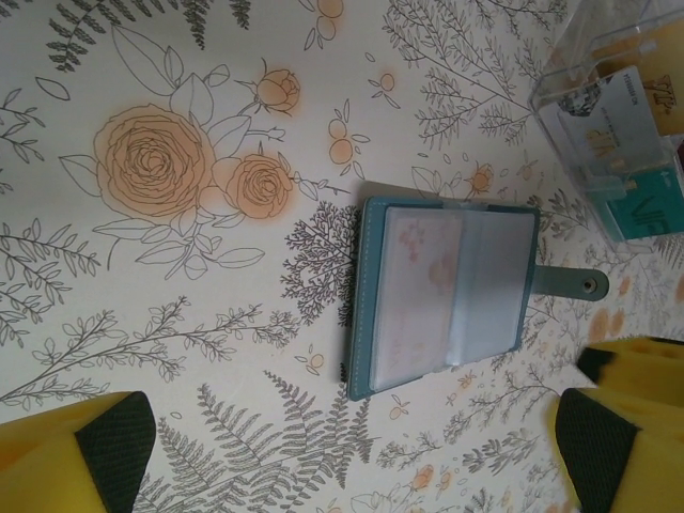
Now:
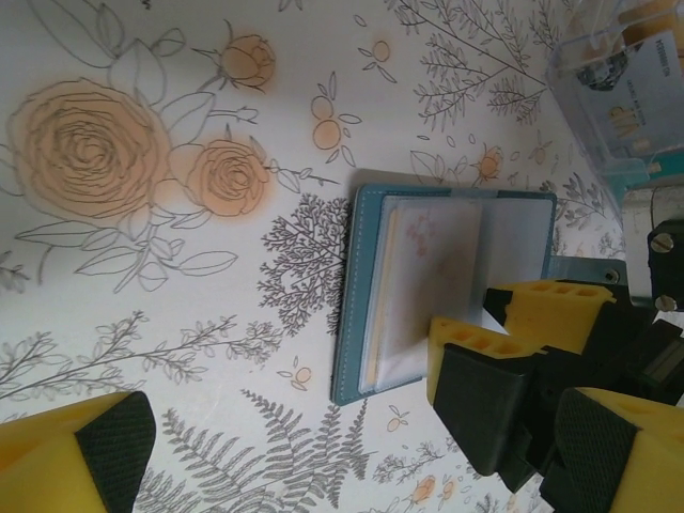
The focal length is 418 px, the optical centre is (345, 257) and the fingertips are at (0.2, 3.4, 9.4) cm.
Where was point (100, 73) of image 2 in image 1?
[164, 100]
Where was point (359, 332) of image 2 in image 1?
[369, 330]
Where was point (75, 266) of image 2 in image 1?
[136, 256]
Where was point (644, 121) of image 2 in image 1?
[619, 143]
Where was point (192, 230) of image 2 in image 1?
[229, 229]
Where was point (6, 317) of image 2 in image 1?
[81, 296]
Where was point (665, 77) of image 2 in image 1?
[634, 105]
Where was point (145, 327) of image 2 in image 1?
[188, 310]
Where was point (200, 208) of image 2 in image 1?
[236, 211]
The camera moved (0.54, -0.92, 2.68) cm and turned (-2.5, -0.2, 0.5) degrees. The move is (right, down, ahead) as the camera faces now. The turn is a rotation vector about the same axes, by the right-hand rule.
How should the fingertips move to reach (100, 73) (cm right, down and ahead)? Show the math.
Same point in image 1: (164, 100)
Lens distortion: small
Corrected for the turn = (164, 100) rotated by (2.5, 0.2, -0.5) degrees = (161, 81)
Parallax in x = 161 − 100 = 61 px
Pixels from centre = 161 − 345 = -184 px
Depth = (focal length × move right − pixels from centre × move ahead) / parallax = (418 × 0.54 − (-184) × 2.68) / 61 = (225.72 − (-493.12)) / 61 = 718.84 / 61 = 11.8 cm
Right of the camera = (x − centre x) × depth / focal length = (100 − 345) × 11.8 / 418 = -6.9 cm
Down from the camera = (y − centre y) × depth / focal length = (73 − 257) × 11.8 / 418 = -5.2 cm
From the fingertips = (right, down, depth) − fingertips = (-6.9, -5.2, 11.8) − (0.2, 3.4, 9.4) = (-7.1, -8.6, 2.4) cm
Would the fingertips close on that exact spot? no
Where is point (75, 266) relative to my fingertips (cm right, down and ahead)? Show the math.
Same point in image 1: (136, 256)
Lens distortion: small
Corrected for the turn = (136, 256) rotated by (2.5, 0.2, -0.5) degrees = (138, 240)
Parallax in x = 138 − 75 = 63 px
Pixels from centre = 138 − 345 = -207 px
Depth = (focal length × move right − pixels from centre × move ahead) / parallax = (418 × 0.54 − (-207) × 2.68) / 63 = (225.72 − (-554.76)) / 63 = 780.48 / 63 = 12.4 cm
Right of the camera = (x − centre x) × depth / focal length = (75 − 345) × 12.4 / 418 = -8.0 cm
Down from the camera = (y − centre y) × depth / focal length = (266 − 257) × 12.4 / 418 = 0.3 cm
From the fingertips = (right, down, depth) − fingertips = (-8.0, 0.3, 12.4) − (0.2, 3.4, 9.4) = (-8.2, -3.1, 3.0) cm
Would the fingertips close on that exact spot? no
